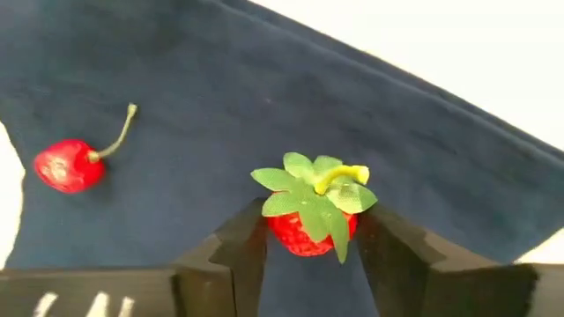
Would a gripper moving from the red cherry at column 67, row 165 to the red strawberry at column 310, row 219 need to go leftward in the frame?
no
Moving sideways, through which edge could the red cherry at column 67, row 165 leave the frame only after the longer trip: right or left?
right
If this photo were rotated 180 degrees, which would then sit nearer the bottom edge, the red strawberry at column 310, row 219 or the red cherry at column 67, row 165?
the red cherry
